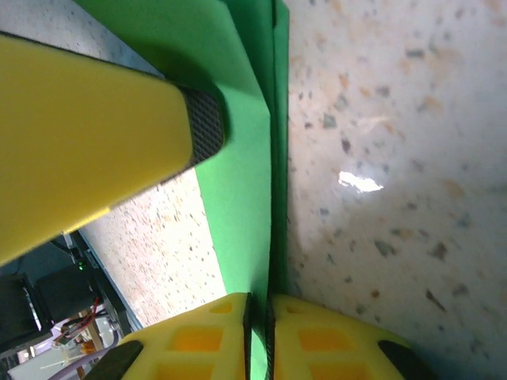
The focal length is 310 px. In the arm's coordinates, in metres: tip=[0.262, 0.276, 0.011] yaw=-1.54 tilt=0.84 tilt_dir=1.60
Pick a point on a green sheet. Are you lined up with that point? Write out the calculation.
Green sheet: at (208, 47)
Spot straight below the gripper: (259, 308)
Offset right in the picture ≈ -0.011 m
Offset up in the picture ≈ 0.070 m
Picture right, in the arm's axes = (cos(yaw), sin(yaw)) = (cos(-1.54), sin(-1.54)) = (0.031, -1.000)
Picture up, in the arm's axes = (-sin(yaw), cos(yaw)) = (1.000, 0.031)
Move = offset right · picture right + offset up · picture up = -0.011 · (0.031, -1.000) + 0.070 · (1.000, 0.031) = (0.070, 0.013) m
Target = tip + move = (0.262, 0.276) + (0.070, 0.013) = (0.332, 0.289) m
Distance to move = √(0.070² + 0.013²) = 0.071 m
Lined up (within 0.02 m)? 0.071 ≥ 0.02, so no
